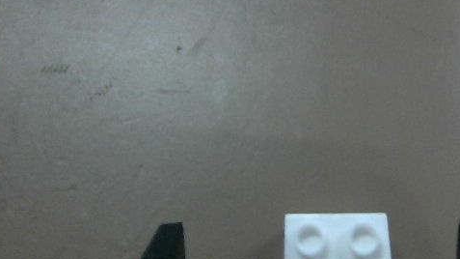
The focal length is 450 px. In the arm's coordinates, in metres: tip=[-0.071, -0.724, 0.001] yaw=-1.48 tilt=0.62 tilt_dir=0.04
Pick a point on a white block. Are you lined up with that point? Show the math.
White block: pixel (336, 253)
Spot straight below the gripper: (319, 235)
Gap right in the image ≈ 0.002 m
Gap up in the image ≈ -0.010 m
Image right, in the arm's axes = (cos(yaw), sin(yaw)) = (cos(-1.48), sin(-1.48)) = (0.091, -0.996)
Image up, in the arm's axes = (-sin(yaw), cos(yaw)) = (0.996, 0.091)
Move = gap right · image right + gap up · image up = 0.002 · (0.091, -0.996) + (-0.010) · (0.996, 0.091) = (-0.010, -0.003) m
Goal = tip + move = (-0.071, -0.724) + (-0.010, -0.003) = (-0.081, -0.727) m
Length of the move = √((-0.010)² + (-0.003)²) = 0.010 m
Lined up (within 0.02 m)? 0.010 < 0.02, so yes
